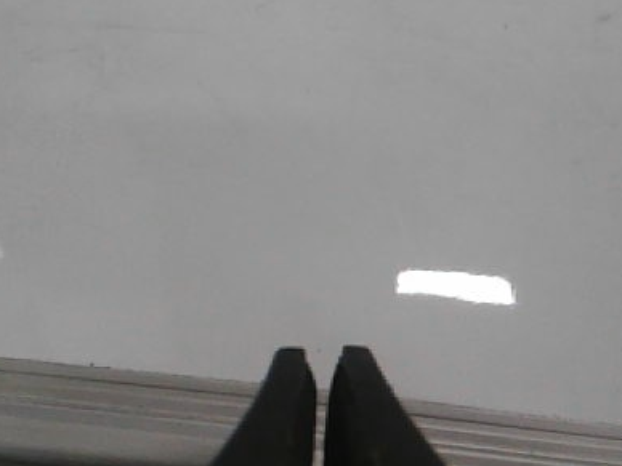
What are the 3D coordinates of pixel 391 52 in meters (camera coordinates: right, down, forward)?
(0.018, -0.040, 0.171)

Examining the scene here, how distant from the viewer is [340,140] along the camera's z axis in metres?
0.172

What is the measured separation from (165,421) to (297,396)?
0.084 m

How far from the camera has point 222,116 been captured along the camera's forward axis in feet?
0.569

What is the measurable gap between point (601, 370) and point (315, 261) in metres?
0.065

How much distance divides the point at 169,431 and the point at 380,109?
8.3 cm

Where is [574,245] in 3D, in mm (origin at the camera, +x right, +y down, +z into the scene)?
(57, 3, 170)

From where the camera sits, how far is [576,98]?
0.169 meters

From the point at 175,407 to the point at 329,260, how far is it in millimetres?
46

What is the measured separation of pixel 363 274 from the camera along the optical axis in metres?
0.173

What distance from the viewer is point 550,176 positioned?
0.170m

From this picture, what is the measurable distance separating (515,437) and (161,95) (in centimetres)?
10.7

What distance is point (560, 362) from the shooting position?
17.1cm

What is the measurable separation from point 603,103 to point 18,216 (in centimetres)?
13.0

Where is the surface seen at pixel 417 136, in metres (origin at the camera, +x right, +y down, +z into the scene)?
(0.023, -0.021, 0.171)

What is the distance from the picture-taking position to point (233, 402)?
174mm

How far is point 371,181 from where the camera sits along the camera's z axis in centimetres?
17.2

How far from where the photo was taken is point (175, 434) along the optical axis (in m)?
0.172
